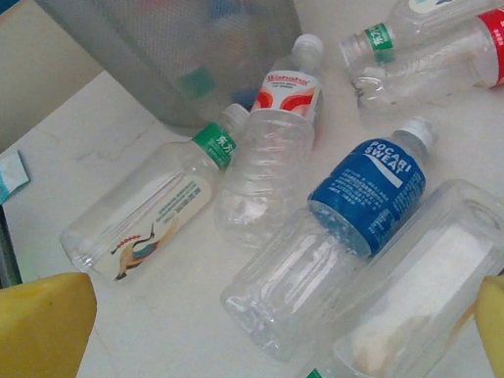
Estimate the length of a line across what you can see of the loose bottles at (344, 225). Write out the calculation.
True size ≈ 20.1 cm
Endpoints: (247, 333), (432, 130)
Apparent size = √((432 - 247)² + (333 - 130)²) = 275 px
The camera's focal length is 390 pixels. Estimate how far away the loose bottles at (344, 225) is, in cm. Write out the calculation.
Depth = focal length · true size / apparent size = 390 · 20.1 / 275 = 28.5 cm
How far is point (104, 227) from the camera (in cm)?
33.1
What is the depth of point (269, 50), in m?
0.395
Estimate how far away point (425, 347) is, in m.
0.207
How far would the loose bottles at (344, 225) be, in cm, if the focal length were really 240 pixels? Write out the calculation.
Depth = focal length · true size / apparent size = 240 · 20.1 / 275 = 17.5 cm
